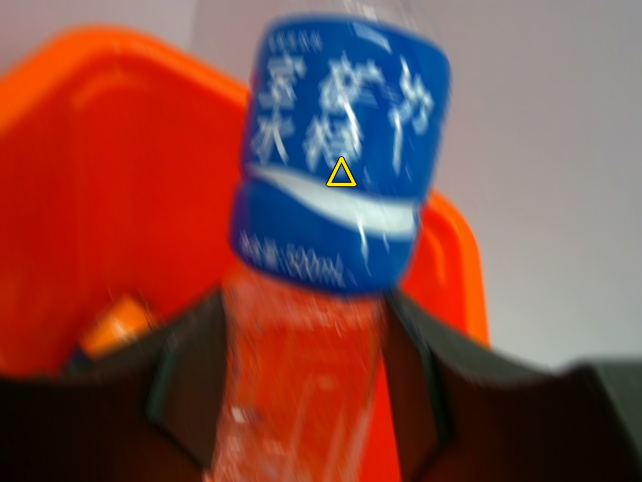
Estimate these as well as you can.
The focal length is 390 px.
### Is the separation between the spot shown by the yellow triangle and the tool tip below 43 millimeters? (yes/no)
no

